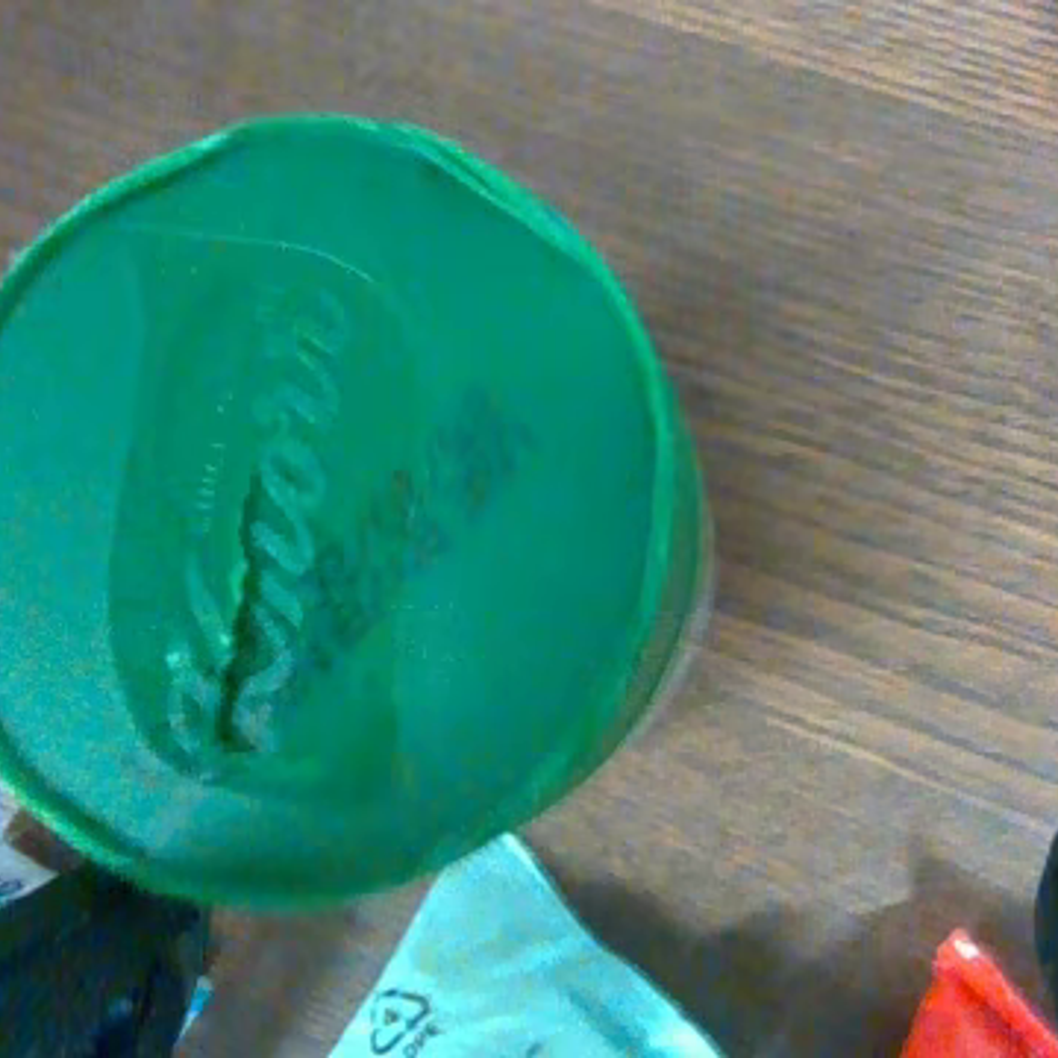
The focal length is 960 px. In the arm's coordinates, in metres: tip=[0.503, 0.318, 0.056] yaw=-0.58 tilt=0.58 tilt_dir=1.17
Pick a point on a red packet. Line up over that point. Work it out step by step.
Red packet: at (962, 1012)
Where the gripper would land: (661, 796)
Gap right in the picture ≈ 0.042 m
Gap up in the picture ≈ -0.026 m
Picture right, in the arm's axes = (cos(yaw), sin(yaw)) = (cos(-0.58), sin(-0.58)) = (0.836, -0.548)
Picture up, in the arm's axes = (-sin(yaw), cos(yaw)) = (0.548, 0.836)
Move = gap right × picture right + gap up × picture up = 0.042 × (0.836, -0.548) + (-0.026) × (0.548, 0.836) = (0.021, -0.045) m
New position = tip + move = (0.503, 0.318) + (0.021, -0.045) = (0.524, 0.273) m
Length of the move = √(0.021² + (-0.045)²) = 0.050 m
Already lined up (within 0.02 m)? 0.050 ≥ 0.02, so no
